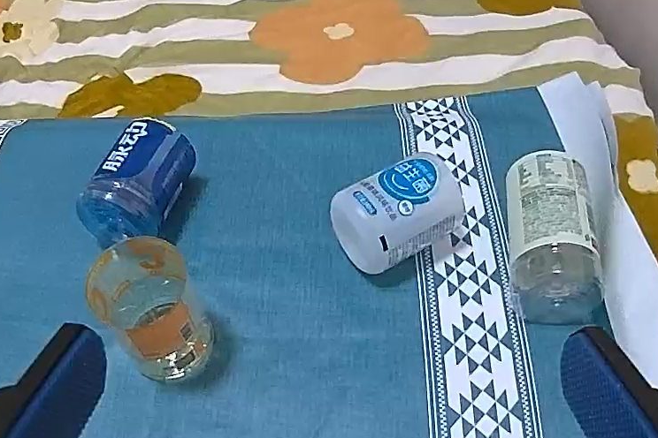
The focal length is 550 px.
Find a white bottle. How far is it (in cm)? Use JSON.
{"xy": [403, 207], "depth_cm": 34.0}
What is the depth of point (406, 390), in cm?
31.4
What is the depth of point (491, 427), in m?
0.294
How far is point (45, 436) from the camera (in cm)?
7.9
